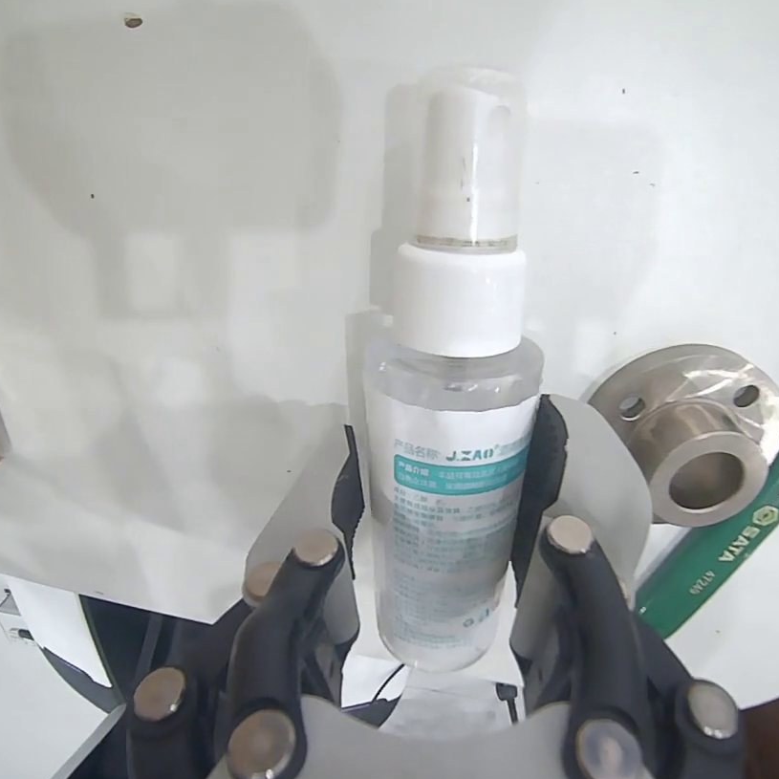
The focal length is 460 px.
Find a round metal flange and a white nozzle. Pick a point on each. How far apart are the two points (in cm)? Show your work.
Round metal flange: pixel (698, 417), depth ≈ 11.3 cm
White nozzle: pixel (477, 108), depth ≈ 7.0 cm
Difference in the image plane ≈ 7.5 cm
Depth difference = 11.3 − 7.0 = 4.3 cm
Total distance = √(difference in the image plane² + depth difference²) = √(7.5² + 4.3²) = 8.6 cm
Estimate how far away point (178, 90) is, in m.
0.093
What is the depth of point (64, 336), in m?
0.124
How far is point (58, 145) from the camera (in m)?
0.099
